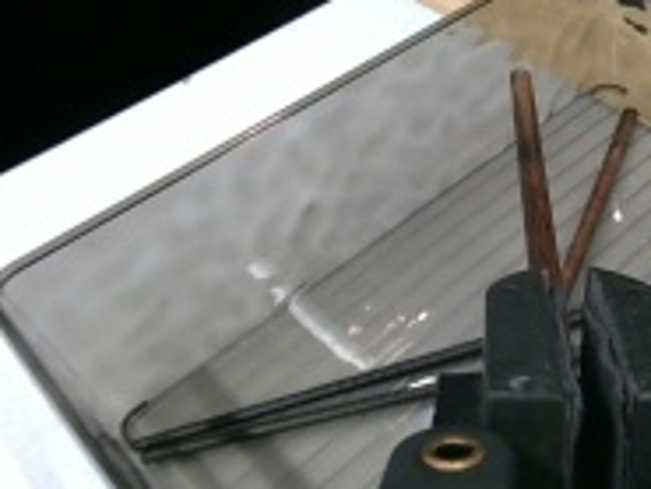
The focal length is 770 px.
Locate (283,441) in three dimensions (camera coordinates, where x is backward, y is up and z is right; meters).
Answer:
(-0.254, -0.064, -0.013)

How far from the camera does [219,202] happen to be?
25.3cm

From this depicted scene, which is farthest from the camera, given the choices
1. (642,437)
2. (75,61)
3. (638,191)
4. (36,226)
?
(75,61)

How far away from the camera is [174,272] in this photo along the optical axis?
0.843 ft

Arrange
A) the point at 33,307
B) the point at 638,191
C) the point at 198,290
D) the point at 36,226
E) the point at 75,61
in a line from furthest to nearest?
the point at 75,61, the point at 36,226, the point at 638,191, the point at 198,290, the point at 33,307

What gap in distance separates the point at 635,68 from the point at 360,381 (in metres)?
0.186

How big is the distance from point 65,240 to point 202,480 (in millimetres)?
85

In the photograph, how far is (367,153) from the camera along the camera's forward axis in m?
0.279

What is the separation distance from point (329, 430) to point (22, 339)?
0.095m

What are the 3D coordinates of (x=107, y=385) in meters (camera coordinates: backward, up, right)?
(-0.263, -0.045, -0.068)

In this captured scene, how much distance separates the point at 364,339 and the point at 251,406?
45mm

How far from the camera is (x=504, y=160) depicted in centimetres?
32.0

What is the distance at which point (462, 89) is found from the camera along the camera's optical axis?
0.958ft

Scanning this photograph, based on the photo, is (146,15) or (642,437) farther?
(146,15)

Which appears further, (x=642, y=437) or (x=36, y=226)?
(x=36, y=226)

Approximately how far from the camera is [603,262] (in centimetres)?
27.1

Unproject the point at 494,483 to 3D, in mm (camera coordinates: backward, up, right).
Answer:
(-62, -20, 14)

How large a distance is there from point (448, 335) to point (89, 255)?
116 mm

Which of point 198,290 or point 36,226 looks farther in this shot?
point 36,226

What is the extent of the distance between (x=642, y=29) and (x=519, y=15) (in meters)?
0.061

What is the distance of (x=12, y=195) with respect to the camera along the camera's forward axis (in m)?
0.371

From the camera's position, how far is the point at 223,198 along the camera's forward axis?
0.253m

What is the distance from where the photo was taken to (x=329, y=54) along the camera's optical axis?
40.2cm
